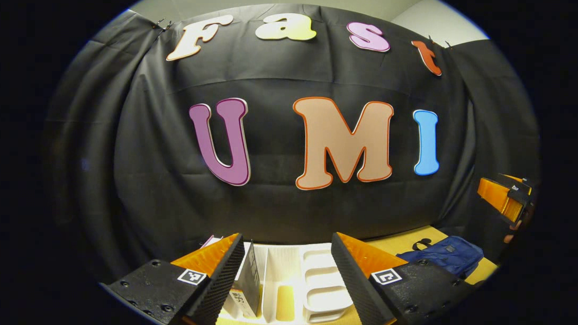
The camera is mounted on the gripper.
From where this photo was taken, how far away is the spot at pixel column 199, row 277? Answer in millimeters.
about 68 mm

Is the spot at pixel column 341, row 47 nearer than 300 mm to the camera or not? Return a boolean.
false

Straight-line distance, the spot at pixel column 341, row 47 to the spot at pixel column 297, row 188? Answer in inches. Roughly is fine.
about 23 in

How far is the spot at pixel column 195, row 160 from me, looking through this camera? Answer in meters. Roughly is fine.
about 0.55 m

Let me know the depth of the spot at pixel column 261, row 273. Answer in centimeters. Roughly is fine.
about 38 cm

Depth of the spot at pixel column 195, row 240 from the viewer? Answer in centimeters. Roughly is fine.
about 60 cm

